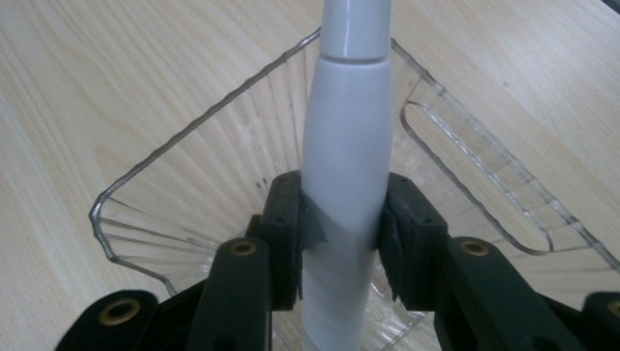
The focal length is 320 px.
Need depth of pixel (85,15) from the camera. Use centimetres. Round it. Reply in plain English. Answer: Depth: 23 cm.
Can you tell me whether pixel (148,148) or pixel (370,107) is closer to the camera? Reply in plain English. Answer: Pixel (370,107) is closer to the camera.
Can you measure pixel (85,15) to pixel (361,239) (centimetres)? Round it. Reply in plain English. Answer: ~26 cm
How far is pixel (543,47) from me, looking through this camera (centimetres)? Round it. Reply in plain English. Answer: I'd estimate 22 cm.
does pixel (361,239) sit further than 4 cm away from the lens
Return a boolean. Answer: true
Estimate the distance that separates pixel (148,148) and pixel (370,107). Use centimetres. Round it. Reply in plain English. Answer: Looks like 17 cm.
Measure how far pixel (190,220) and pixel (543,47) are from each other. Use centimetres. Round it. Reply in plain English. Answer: Estimated: 26 cm.
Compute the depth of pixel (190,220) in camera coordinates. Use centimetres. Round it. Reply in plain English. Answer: It's roughly 19 cm from the lens.
